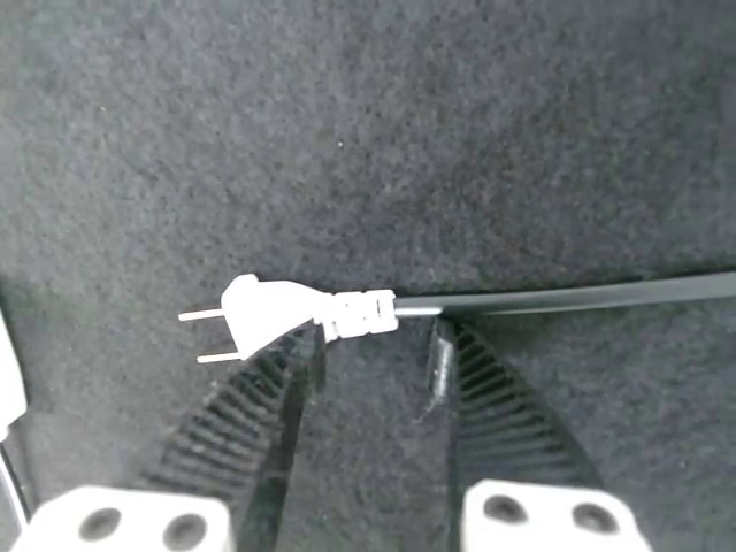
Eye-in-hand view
Q1. From where this photo was taken, how far away is the spot at pixel x=97, y=115, in millimeters?
A1. 149

Q2. Give the depth of the spot at pixel x=653, y=22 relative to the camera. In millimeters, please.
A2. 107

Q3. i need the depth for the spot at pixel x=225, y=169
In millimeters, please.
A3. 144

Q4. Checking: how far is the spot at pixel x=276, y=23 from my camera right now, in millimeters?
A4. 127

